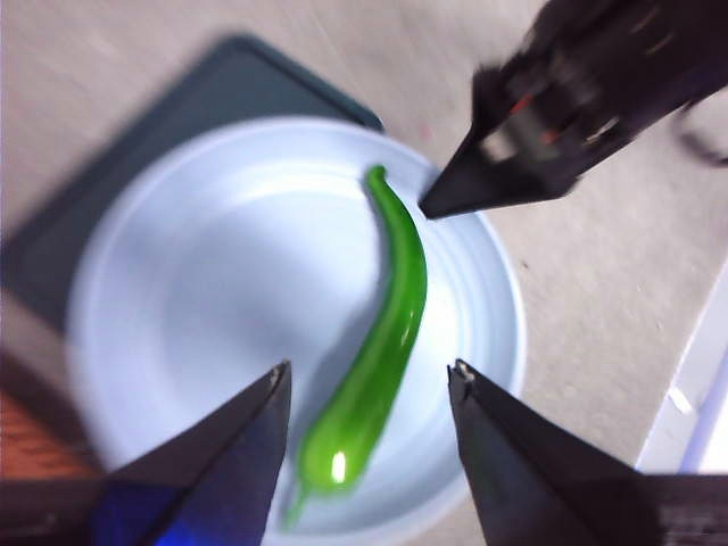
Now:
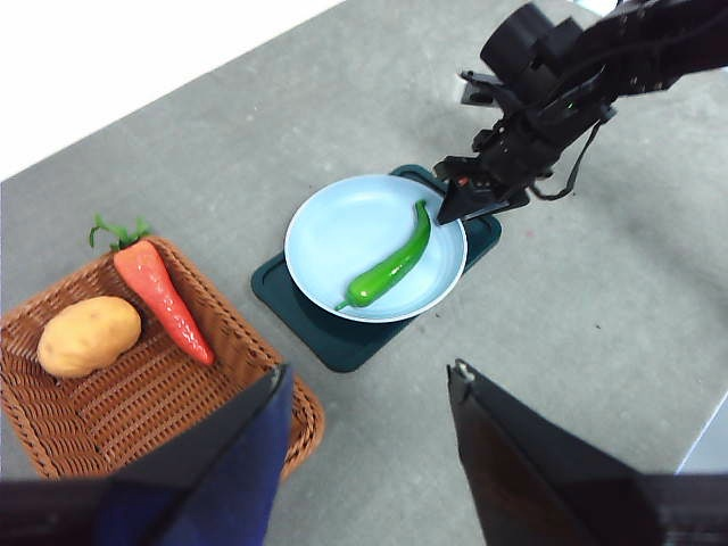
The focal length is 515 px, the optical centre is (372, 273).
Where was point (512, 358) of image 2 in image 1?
hidden
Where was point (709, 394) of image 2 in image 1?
[671, 342]
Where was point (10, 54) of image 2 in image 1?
out of view
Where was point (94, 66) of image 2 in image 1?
out of view
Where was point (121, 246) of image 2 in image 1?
out of view
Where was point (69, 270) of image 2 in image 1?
out of view
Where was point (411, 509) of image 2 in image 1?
out of view
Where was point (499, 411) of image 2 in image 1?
on the gripper
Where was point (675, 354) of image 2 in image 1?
[626, 292]
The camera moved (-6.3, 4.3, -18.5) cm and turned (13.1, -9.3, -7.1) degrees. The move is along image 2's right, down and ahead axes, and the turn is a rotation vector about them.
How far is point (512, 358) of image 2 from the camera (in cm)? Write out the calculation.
Same point in image 1: hidden, so can't triangulate
Estimated depth ≈ 51.8 cm
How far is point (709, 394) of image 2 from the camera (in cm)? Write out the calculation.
Same point in image 1: (671, 342)
Lens distortion: small
Without the rotation = (671, 342) rotated by (-13.1, 9.3, 7.1) degrees = (803, 536)
Disparity in y = 536 − 394 = 142 px
Pixels from centre = 536 − 273 = 263 px
Depth = (focal length × move down − pixels from centre × move ahead) ÷ disparity = (515 × 4.3 − 263 × (-18.5)) ÷ 142 = (2214.5 − (-4865.5)) ÷ 142 = 7080 ÷ 142 = 49.9 cm
